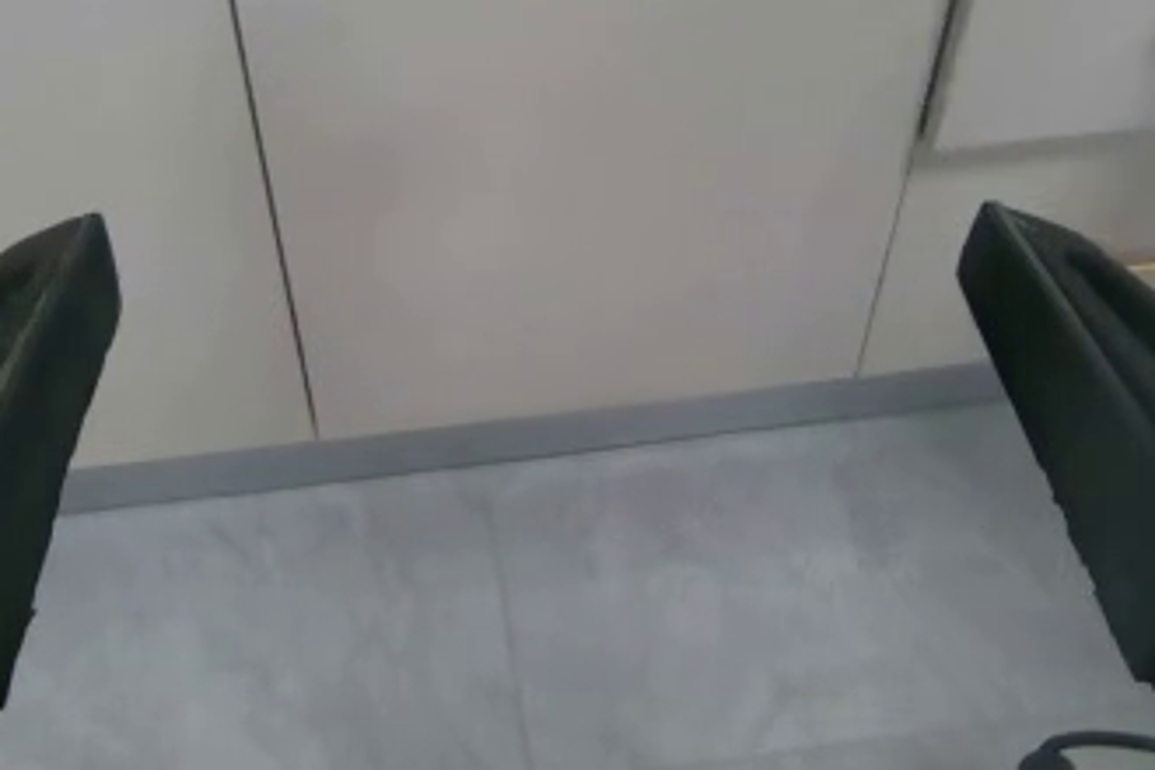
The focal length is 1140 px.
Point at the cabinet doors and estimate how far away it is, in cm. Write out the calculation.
Position in the image: (572, 43)
Edge pixels: (246, 47), (932, 47)
Size in the image = 932 - 246 = 686 px
Actual size ≈ 40.4 cm
Distance = focal length * actual size / size in the image = 1140 * 40.4 / 686 = 67.1 cm
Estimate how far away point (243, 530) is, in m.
0.960
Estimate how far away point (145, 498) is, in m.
0.973
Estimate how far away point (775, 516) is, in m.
0.938
